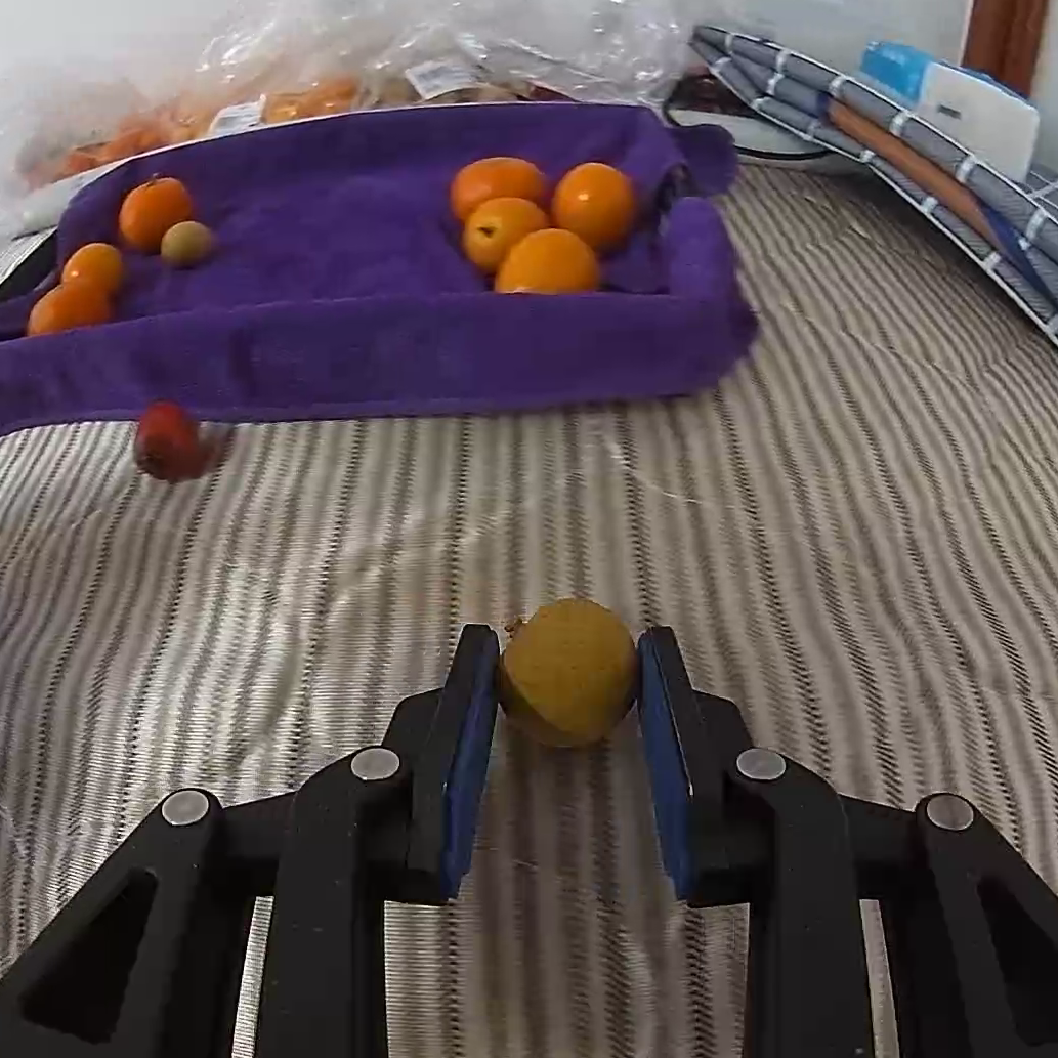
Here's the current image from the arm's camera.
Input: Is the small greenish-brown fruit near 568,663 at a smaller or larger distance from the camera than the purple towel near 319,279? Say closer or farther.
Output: closer
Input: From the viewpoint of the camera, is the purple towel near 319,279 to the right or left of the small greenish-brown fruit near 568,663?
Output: left
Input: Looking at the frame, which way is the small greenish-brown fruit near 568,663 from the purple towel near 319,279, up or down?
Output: down
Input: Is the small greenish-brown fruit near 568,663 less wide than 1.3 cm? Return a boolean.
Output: false
